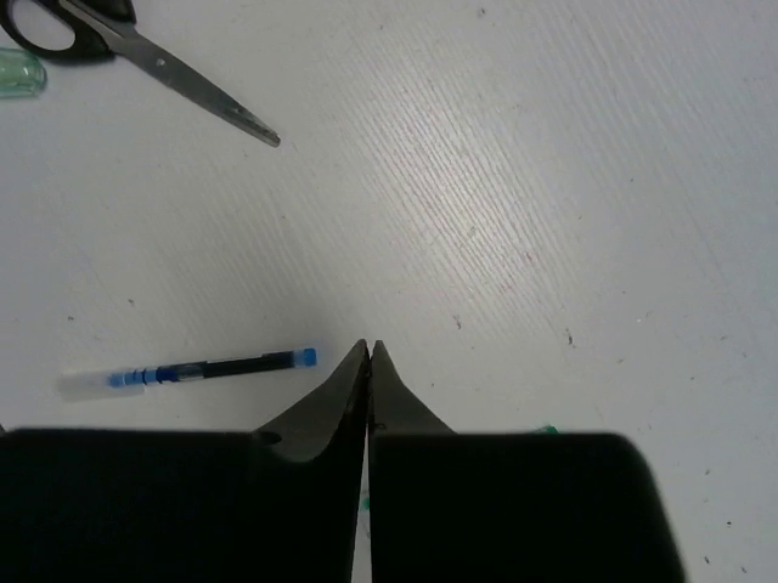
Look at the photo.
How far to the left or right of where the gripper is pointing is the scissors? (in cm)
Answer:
14.3 centimetres to the left.
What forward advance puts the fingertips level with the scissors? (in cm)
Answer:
About 18.0 centimetres.
